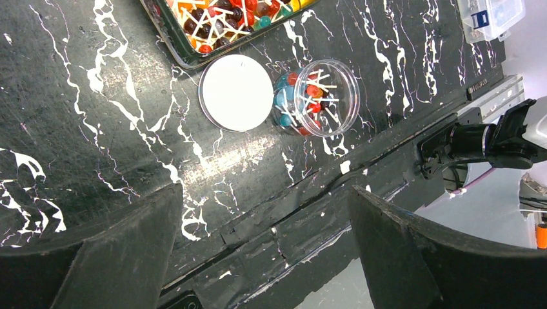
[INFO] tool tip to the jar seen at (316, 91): 8.3 inches
